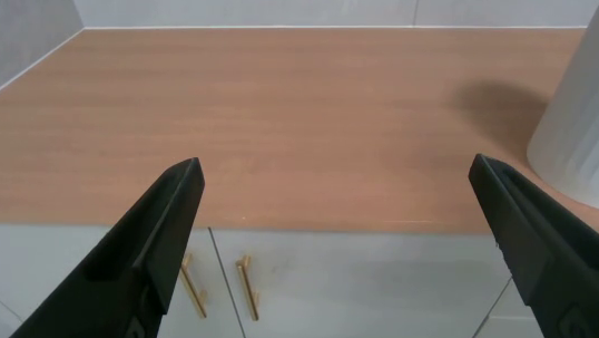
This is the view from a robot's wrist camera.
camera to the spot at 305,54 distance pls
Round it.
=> 29 inches
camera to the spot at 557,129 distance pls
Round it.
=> 16 inches
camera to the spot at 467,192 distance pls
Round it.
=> 17 inches
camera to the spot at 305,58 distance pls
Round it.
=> 29 inches
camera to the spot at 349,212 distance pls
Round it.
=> 16 inches
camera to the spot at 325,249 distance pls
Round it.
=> 17 inches
